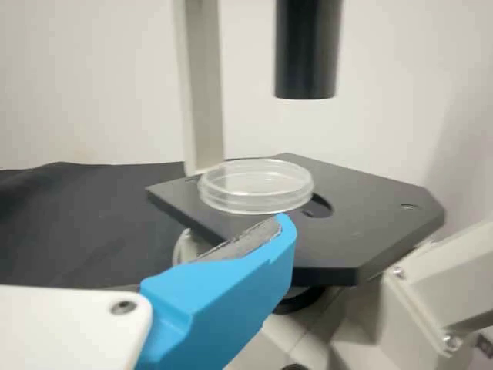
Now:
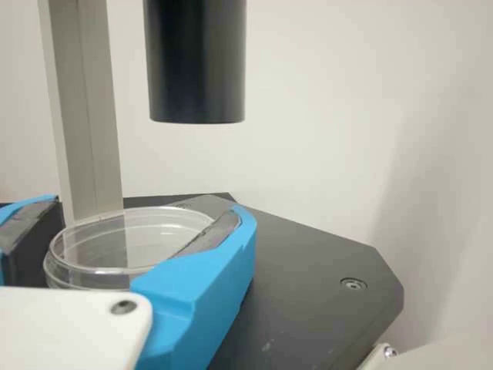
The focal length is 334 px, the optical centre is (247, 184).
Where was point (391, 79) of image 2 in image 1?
[431, 97]
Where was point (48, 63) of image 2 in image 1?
[184, 93]
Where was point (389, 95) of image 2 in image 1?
[429, 112]
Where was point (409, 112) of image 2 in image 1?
[448, 127]
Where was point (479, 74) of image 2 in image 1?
out of view
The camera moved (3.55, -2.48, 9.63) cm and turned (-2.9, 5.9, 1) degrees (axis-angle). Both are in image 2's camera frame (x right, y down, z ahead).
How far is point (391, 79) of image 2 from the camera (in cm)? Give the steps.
Match in image 1: (431, 97)
Lens distortion: small
Without the rotation = (431, 97) rotated by (2.9, -5.9, -1) degrees = (389, 81)
Parallax in x = 389 − 391 = -2 px, too small to triangulate
Estimated depth ≈ 54.1 cm
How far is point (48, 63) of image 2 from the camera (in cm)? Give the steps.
Match in image 1: (184, 93)
Lens distortion: small
Without the rotation = (184, 93) rotated by (2.9, -5.9, -1) degrees = (144, 73)
Parallax in x = 144 − 48 = 96 px
Pixels from centre = 144 − 247 = -103 px
Depth = (focal length × move right − pixels from centre × move ahead) ÷ parallax = (334 × 3.55 − (-103) × 9.63) ÷ 96 = (1185.7 − (-991.89)) ÷ 96 = 2177.59 ÷ 96 = 22.7 cm
